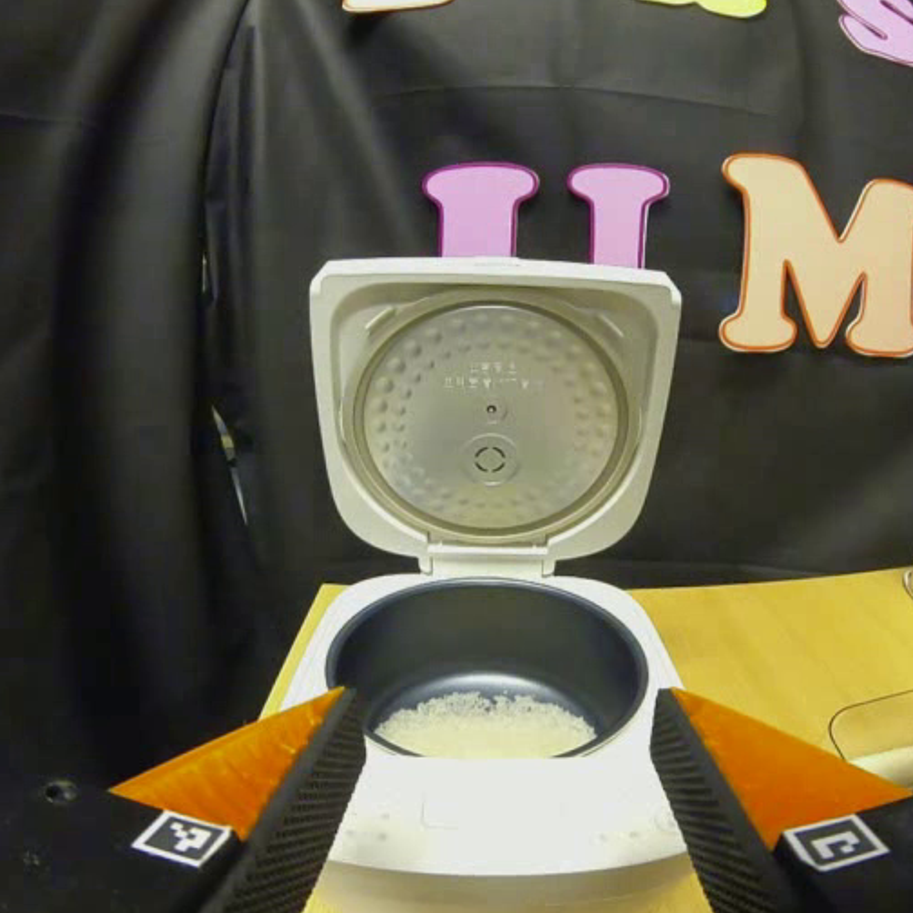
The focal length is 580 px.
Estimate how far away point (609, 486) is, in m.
0.408
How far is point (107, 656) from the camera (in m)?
0.493
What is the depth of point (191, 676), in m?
0.613
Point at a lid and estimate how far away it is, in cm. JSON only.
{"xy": [495, 361], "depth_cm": 35.6}
